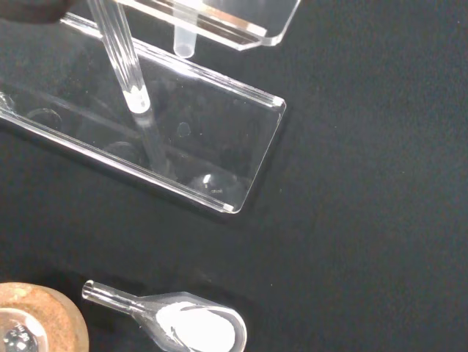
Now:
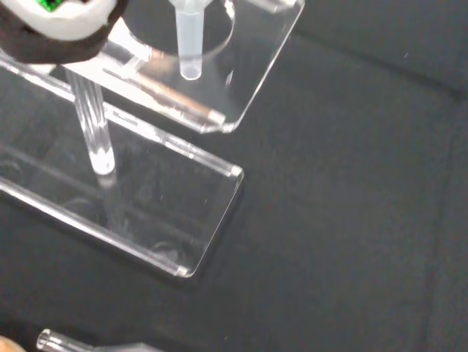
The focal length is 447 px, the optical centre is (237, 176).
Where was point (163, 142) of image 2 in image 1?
[199, 77]
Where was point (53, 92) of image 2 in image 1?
[81, 31]
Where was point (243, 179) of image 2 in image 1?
[285, 110]
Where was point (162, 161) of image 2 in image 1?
[199, 96]
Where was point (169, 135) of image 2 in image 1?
[204, 69]
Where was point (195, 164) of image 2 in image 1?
[234, 97]
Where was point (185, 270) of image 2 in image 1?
[232, 206]
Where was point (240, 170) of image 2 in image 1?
[282, 100]
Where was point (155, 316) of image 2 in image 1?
[204, 253]
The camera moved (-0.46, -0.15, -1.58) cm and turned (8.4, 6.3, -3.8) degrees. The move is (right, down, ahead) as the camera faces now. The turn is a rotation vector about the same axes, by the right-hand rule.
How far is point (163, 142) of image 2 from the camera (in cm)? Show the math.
Same point in image 1: (199, 77)
Lens distortion: small
Without the rotation = (199, 77) rotated by (-8.4, -6.3, 3.8) degrees = (155, 139)
Shift in x = 155 - 163 = -8 px, too small to triangulate
Estimated depth: about 37.7 cm
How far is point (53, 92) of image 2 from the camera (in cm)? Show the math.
Same point in image 1: (81, 31)
Lens distortion: small
Without the rotation = (81, 31) rotated by (-8.4, -6.3, 3.8) degrees = (39, 84)
Shift in x = 39 - 53 = -14 px
Pixels from centre = 39 - 237 = -198 px
Depth = (focal length * move right - pixels from centre * move ahead) / shift = (447 * (-0.46) - (-198) * (-1.58)) / (-14) = (-205.62 - 312.84) / (-14) = -518.46 / (-14) = 37.0 cm
